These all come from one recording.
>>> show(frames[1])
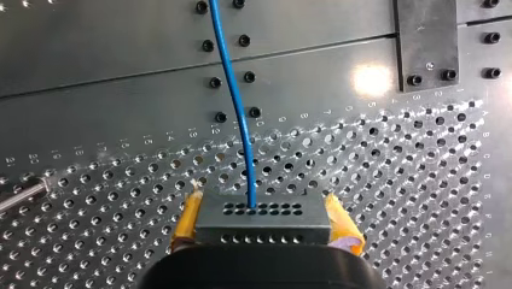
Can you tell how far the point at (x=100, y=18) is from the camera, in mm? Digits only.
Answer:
298
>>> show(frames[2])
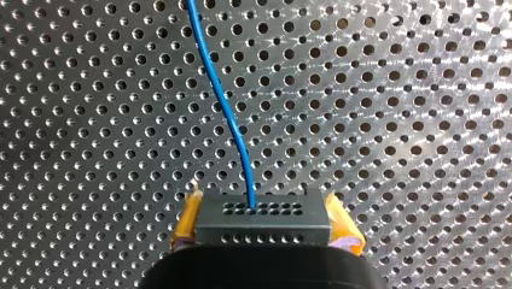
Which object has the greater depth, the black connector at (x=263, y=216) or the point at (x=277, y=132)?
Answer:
point at (x=277, y=132)
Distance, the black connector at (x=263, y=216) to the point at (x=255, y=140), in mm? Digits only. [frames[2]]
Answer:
198
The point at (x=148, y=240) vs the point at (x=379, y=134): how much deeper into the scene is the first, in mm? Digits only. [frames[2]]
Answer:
48
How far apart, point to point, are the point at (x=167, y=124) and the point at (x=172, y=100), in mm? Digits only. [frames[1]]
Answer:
22
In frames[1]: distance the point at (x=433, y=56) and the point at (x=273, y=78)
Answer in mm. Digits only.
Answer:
137
